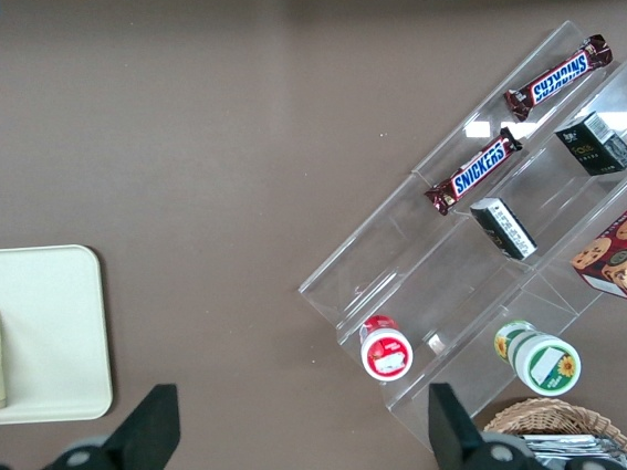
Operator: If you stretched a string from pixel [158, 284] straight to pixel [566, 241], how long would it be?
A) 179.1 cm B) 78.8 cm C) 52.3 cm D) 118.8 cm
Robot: C
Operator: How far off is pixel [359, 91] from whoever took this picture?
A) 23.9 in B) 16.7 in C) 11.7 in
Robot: A
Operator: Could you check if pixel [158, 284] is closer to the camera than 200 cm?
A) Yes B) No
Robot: A
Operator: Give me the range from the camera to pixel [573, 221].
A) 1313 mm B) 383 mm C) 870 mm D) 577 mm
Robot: D
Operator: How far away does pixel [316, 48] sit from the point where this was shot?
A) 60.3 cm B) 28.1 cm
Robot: A
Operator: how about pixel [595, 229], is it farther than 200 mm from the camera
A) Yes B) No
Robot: A
